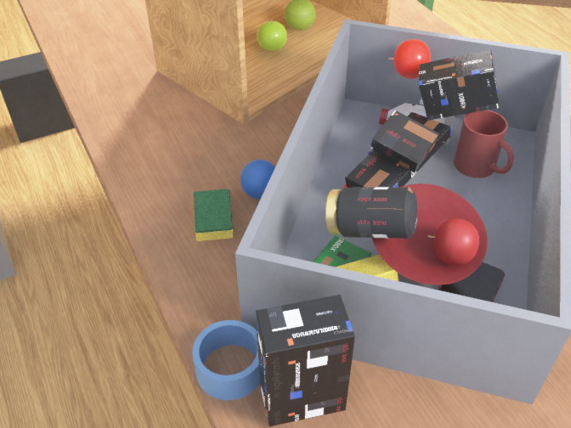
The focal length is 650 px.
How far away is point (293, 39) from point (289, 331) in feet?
2.948

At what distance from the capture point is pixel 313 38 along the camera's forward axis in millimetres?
1462

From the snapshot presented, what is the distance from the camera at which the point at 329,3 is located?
5.082ft

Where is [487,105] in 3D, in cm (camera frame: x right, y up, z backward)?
(33.4, 17.9, -107.8)

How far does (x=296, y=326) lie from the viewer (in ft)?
2.401

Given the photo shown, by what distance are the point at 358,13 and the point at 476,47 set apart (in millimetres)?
414

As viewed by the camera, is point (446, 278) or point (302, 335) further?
point (446, 278)

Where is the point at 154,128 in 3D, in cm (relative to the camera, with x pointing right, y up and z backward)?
(-25.2, 16.4, -125.6)

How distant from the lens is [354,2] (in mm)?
1490

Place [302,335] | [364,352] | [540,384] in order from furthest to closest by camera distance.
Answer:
[364,352]
[540,384]
[302,335]

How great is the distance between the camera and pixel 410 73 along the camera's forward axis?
1140mm

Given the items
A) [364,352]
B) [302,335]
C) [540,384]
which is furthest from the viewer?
[364,352]

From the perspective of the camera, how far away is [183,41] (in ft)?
4.137

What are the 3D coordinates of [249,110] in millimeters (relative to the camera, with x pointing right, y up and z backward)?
(-70, 201, -1274)

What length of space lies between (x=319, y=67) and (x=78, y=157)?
1.291 meters

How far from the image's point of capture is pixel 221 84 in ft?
4.090

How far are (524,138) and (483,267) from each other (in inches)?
13.88

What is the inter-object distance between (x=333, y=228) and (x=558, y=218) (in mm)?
298

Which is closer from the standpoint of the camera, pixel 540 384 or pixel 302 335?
pixel 302 335

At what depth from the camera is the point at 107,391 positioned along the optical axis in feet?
5.624

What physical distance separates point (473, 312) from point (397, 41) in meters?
0.616

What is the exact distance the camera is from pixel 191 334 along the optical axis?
92.8 cm

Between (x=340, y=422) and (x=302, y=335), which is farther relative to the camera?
(x=340, y=422)
